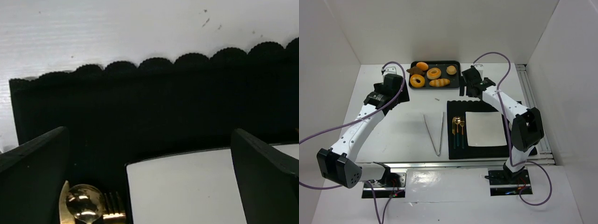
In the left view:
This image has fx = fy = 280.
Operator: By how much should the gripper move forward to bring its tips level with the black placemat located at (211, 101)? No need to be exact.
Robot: About 9cm, forward only.
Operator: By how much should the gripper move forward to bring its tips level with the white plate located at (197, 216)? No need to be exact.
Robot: About 1cm, forward only.
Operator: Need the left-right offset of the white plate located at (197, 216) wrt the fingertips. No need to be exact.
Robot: Should be 4cm to the right.
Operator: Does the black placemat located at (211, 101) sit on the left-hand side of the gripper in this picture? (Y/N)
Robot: N
